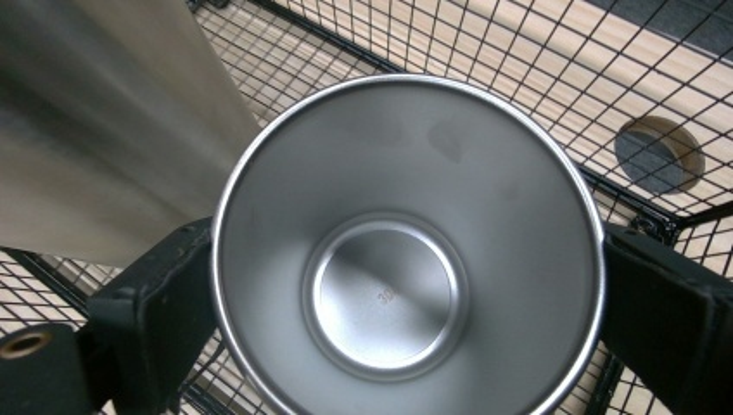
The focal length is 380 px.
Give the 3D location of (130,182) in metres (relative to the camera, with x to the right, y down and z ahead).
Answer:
(-0.057, -0.006, 0.090)

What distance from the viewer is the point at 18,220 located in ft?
0.257

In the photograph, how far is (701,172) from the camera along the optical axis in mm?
212

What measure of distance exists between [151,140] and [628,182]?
23.1 centimetres

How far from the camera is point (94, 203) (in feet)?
0.284

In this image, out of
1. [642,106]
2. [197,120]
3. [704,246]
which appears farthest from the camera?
[642,106]

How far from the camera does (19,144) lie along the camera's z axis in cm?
6.3

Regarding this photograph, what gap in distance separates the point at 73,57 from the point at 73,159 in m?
0.021

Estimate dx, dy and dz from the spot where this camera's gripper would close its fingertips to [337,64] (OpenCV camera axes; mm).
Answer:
(-26, -95, 122)

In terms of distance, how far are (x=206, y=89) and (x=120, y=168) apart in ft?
0.104

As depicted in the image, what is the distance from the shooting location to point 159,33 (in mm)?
80

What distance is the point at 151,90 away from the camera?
8.1 centimetres

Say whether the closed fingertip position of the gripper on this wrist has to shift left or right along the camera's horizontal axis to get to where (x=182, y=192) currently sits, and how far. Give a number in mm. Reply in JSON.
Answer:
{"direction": "left", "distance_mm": 62}

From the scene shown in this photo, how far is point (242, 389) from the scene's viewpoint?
177 mm

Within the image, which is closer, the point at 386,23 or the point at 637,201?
the point at 637,201

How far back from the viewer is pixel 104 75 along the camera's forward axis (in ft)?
0.226

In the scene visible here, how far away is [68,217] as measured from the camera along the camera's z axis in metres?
0.085

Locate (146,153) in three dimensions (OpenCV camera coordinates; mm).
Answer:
(-52, -13, 88)

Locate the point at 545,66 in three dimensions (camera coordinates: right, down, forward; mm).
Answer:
(112, -88, 234)

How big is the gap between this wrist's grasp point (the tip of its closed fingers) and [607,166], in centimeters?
16.5

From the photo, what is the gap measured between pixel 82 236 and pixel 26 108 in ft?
0.150

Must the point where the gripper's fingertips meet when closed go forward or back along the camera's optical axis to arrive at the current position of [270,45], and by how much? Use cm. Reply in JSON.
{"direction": "forward", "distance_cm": 12.4}

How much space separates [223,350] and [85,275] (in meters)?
0.085

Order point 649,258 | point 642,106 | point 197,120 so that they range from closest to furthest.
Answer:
point 649,258
point 197,120
point 642,106

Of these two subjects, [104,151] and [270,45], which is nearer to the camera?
[104,151]

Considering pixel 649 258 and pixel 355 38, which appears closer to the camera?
pixel 649 258
